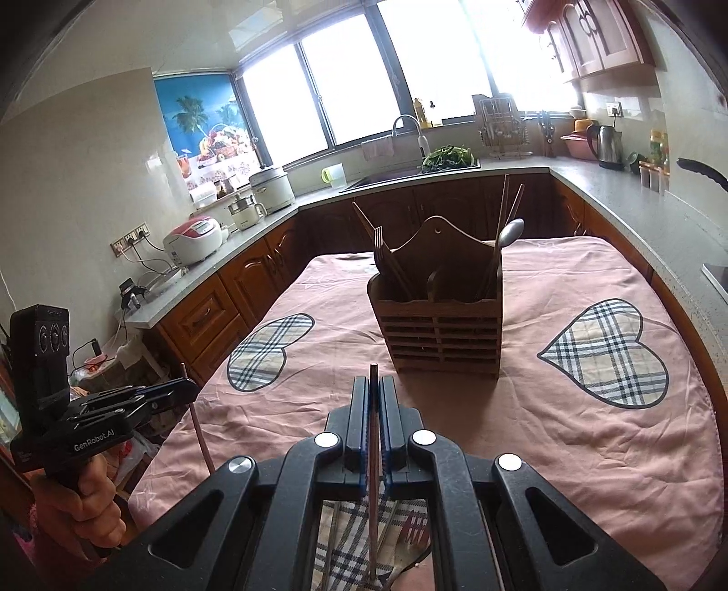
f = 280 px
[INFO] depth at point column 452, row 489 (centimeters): 5
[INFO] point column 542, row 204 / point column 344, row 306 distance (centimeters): 116
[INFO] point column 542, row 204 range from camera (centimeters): 110
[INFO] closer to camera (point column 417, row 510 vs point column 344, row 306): point column 417, row 510
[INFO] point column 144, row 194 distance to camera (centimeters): 112
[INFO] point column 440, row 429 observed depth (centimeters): 28
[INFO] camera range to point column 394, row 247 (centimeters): 156
